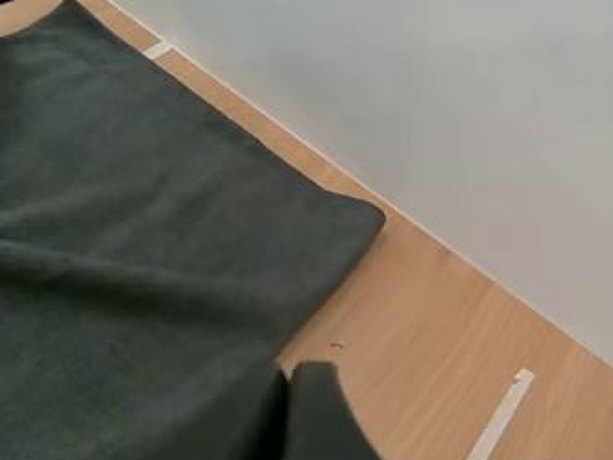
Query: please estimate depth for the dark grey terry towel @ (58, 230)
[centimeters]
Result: 53.9
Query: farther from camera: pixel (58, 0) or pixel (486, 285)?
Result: pixel (58, 0)
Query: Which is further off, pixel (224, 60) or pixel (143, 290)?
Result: pixel (224, 60)
